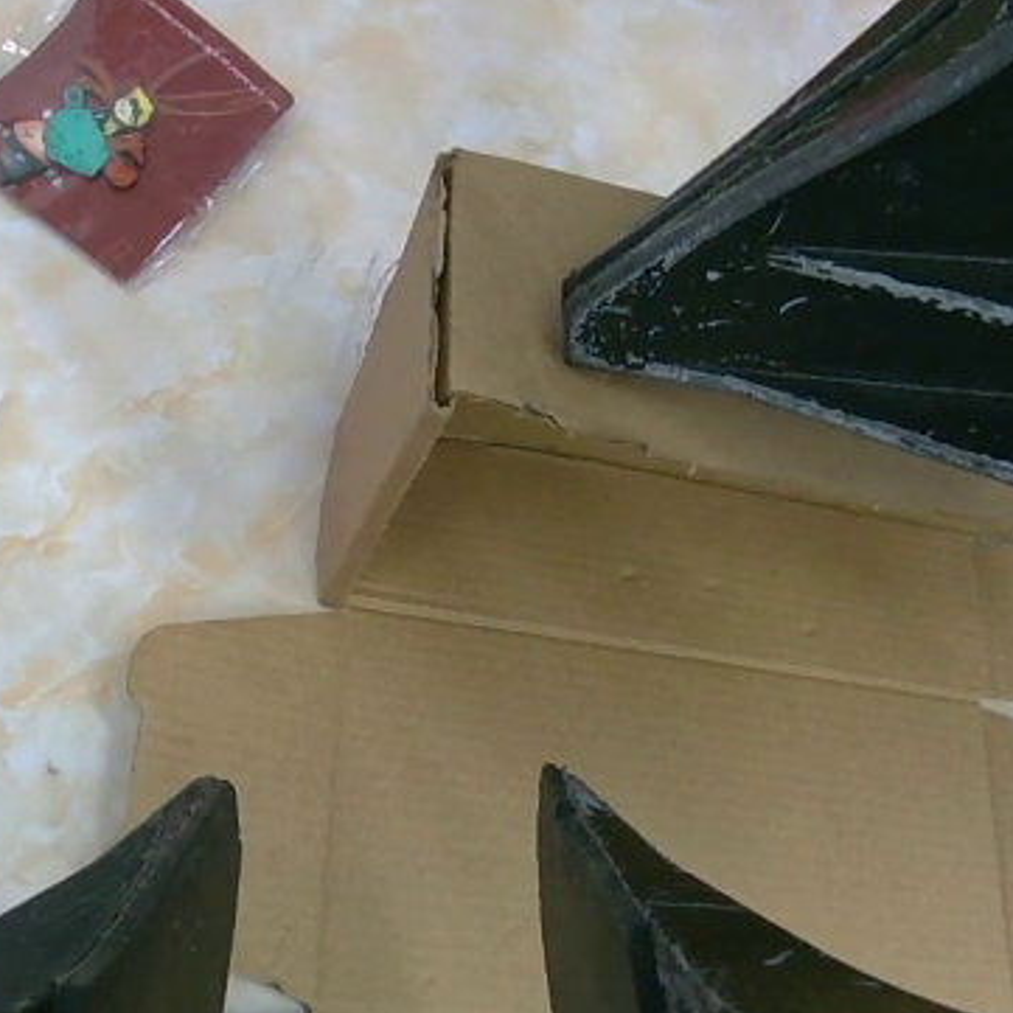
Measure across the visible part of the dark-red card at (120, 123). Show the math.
True span ≈ 5.7 cm
Opposite edges: (37, 51), (209, 200)
Span in the image = √((209 - 37)² + (200 - 51)²) = 228 px
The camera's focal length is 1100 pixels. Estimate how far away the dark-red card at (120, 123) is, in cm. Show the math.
Depth = focal length × true span / span in the image = 1100 × 5.7 / 228 = 27.5 cm
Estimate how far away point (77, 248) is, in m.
0.268
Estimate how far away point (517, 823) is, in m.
0.248
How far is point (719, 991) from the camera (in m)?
0.076
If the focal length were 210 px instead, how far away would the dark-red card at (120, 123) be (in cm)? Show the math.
Depth = focal length × true span / span in the image = 210 × 5.7 / 228 = 5.2 cm
